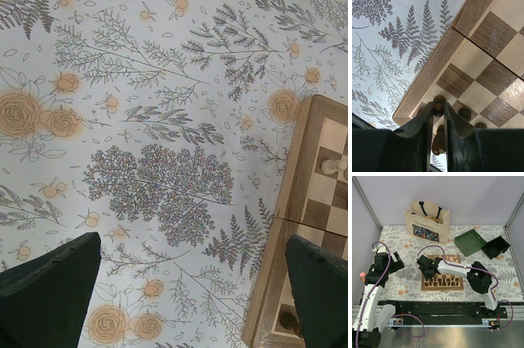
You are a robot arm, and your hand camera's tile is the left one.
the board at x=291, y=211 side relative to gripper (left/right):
right
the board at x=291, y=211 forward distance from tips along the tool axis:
128 millimeters
